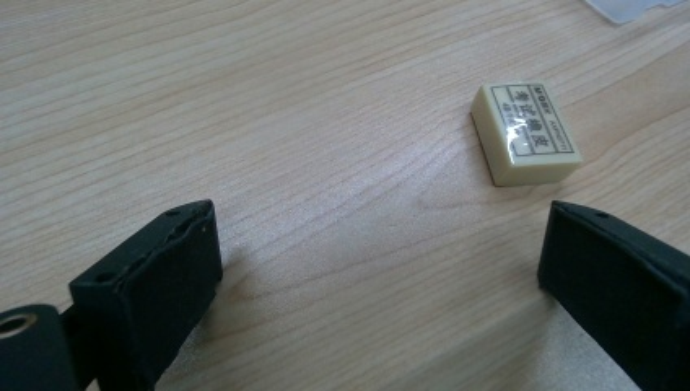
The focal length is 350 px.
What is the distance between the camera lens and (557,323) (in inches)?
3.71

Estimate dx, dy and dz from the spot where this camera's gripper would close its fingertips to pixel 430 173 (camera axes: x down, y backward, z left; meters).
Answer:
(-0.015, -0.001, -0.018)

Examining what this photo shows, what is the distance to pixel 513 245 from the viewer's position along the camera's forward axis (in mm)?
104

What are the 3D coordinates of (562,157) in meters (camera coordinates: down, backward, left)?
(-0.011, -0.102, -0.063)

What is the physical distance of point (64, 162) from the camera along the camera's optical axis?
4.56 inches

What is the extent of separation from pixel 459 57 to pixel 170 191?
0.381 feet

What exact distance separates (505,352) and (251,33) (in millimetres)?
143

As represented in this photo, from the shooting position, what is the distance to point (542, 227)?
106mm

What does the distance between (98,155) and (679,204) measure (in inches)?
7.38

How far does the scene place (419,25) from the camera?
14.6 centimetres

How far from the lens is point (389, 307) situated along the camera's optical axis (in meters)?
0.10

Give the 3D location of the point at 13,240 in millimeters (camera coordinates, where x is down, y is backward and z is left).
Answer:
(13, -104, 98)

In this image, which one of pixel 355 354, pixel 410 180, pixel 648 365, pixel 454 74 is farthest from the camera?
pixel 454 74

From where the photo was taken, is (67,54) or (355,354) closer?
(355,354)

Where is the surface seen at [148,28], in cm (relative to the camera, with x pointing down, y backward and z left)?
(-6.9, -14.5, 8.1)

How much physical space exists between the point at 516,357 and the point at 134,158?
12.9 cm

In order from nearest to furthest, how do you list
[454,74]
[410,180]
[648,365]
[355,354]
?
[648,365], [355,354], [410,180], [454,74]

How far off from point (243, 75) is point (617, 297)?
0.425 ft

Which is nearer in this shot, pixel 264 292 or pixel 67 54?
pixel 264 292

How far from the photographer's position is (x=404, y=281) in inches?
3.90

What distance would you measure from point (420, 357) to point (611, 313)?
0.04 meters

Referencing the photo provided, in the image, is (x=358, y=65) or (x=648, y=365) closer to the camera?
(x=648, y=365)

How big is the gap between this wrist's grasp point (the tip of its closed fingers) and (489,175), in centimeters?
4.0

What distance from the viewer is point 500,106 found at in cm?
11.1

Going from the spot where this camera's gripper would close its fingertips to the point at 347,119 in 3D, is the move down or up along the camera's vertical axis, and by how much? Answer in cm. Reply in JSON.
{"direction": "up", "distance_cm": 3.4}

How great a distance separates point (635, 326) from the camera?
64mm

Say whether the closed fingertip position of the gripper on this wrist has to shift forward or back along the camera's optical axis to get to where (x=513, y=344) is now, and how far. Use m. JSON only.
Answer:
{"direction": "back", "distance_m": 0.022}
